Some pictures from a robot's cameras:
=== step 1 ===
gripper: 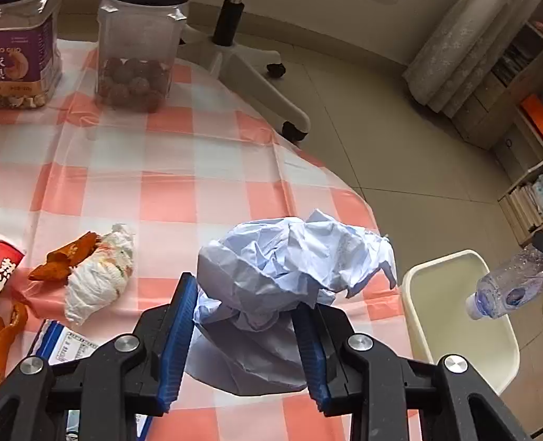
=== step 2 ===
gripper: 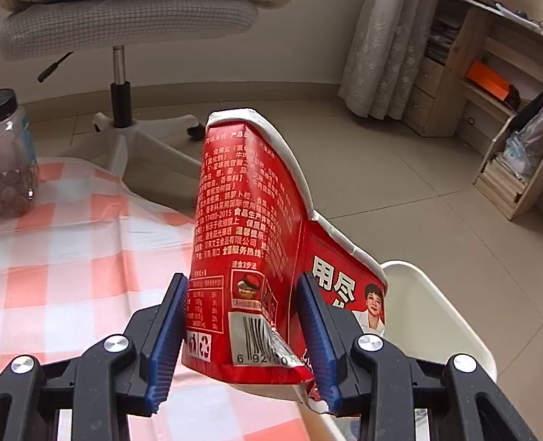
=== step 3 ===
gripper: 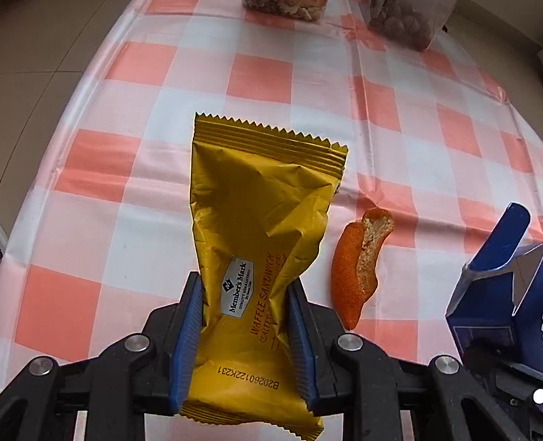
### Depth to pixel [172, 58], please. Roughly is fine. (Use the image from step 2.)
The depth is 111 cm.

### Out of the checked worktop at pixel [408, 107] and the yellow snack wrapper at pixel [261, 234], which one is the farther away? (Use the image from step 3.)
The checked worktop, it's more distant.

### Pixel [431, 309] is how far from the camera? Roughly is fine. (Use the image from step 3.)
Roughly 22 cm from the viewpoint.

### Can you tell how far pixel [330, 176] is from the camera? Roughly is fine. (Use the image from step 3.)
Its depth is about 10 cm.

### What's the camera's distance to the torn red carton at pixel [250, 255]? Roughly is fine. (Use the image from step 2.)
Around 9 cm.

